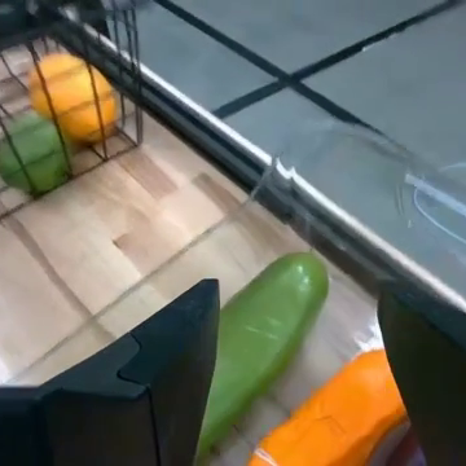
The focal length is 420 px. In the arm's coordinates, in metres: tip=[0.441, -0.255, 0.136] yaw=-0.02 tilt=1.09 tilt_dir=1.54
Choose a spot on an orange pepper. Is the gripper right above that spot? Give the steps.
Orange pepper: pixel (330, 435)
Going straight down, the gripper lands at: (286, 424)
Offset right in the picture ≈ 0.019 m
Offset up in the picture ≈ -0.005 m
Picture right, in the arm's axes = (cos(yaw), sin(yaw)) = (cos(-0.02), sin(-0.02)) = (1.000, -0.020)
Picture up, in the arm's axes = (-sin(yaw), cos(yaw)) = (0.020, 1.000)
Move = offset right · picture right + offset up · picture up = 0.019 · (1.000, -0.020) + (-0.005) · (0.020, 1.000) = (0.019, -0.005) m
Goal = tip + move = (0.441, -0.255) + (0.019, -0.005) = (0.460, -0.260) m
Length of the move = √(0.019² + (-0.005)²) = 0.01965 m
Lined up (within 0.02 m)? 0.01965 < 0.02, so yes
